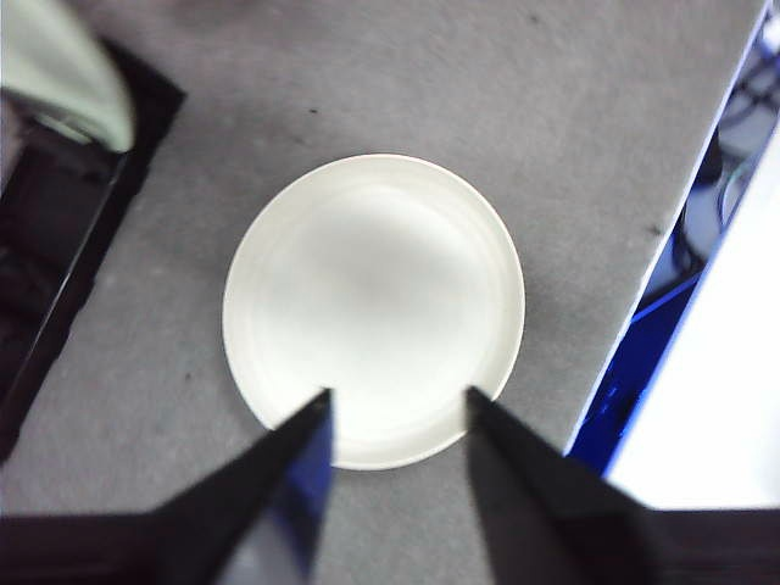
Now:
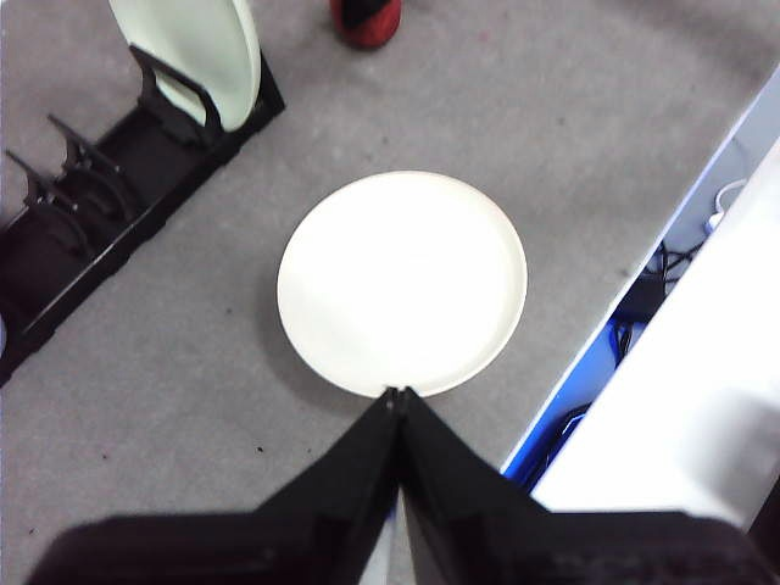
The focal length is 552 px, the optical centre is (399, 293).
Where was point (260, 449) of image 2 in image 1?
hidden
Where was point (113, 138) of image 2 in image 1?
[11, 191]
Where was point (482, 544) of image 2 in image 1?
on the gripper
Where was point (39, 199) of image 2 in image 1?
out of view
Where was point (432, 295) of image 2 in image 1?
[409, 317]
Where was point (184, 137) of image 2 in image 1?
[81, 170]
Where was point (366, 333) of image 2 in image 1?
[341, 381]
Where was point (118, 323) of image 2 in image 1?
[79, 413]
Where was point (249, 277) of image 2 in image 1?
[198, 330]
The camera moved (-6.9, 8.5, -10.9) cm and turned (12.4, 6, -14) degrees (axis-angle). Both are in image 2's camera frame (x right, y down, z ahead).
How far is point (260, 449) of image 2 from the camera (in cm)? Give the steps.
Same point in image 1: hidden, so can't triangulate
Depth by eye: about 43.0 cm
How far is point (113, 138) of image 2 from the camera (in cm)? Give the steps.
Same point in image 1: (11, 191)
Lens distortion: small
Without the rotation = (11, 191) rotated by (-12.4, -6, 14) degrees = (-41, 206)
Disparity in x = -41 - 113 = -154 px
Pixels from centre = -41 - 399 = -440 px
Depth = (focal length * move right - pixels from centre * move ahead) / disparity = (552 * (-6.9) - (-440) * (-10.9)) / (-154) = (-3808.8 - 4796) / (-154) = -8604.8 / (-154) = 55.9 cm
